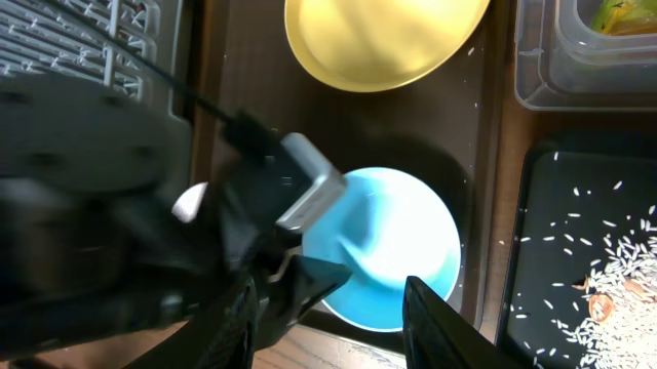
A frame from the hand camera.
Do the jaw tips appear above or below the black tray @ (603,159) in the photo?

Below.

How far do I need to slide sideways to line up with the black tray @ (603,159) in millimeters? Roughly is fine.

190 right

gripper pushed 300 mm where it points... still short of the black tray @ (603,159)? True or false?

False.

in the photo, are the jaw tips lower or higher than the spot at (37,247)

Lower.

